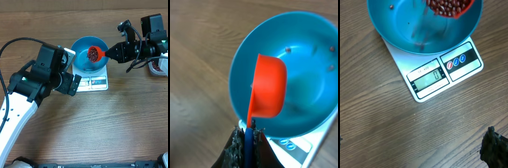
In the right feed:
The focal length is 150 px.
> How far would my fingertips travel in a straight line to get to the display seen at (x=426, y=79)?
Roughly 20.0 centimetres
